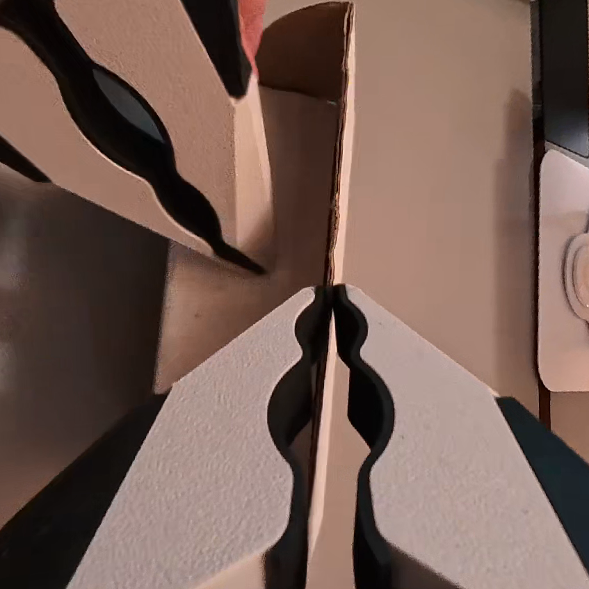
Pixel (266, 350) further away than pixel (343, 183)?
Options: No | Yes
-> No
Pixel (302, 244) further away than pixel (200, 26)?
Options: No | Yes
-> Yes
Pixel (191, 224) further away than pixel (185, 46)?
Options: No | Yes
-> Yes
